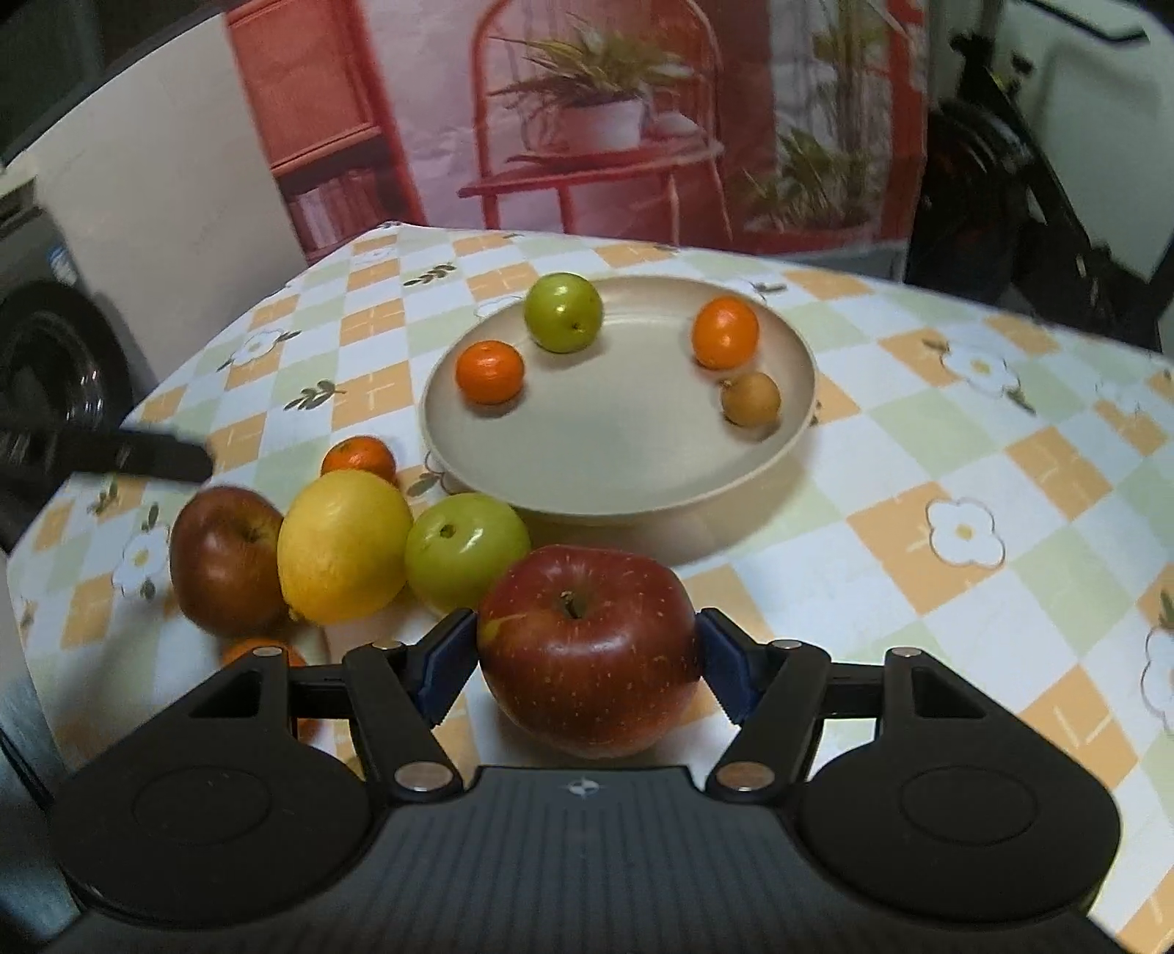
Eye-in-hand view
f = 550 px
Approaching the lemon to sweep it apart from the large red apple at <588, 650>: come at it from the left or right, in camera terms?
right
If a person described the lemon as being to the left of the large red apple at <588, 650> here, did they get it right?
yes
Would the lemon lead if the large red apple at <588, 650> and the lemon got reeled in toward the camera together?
no
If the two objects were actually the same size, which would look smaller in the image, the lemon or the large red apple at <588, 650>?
the lemon
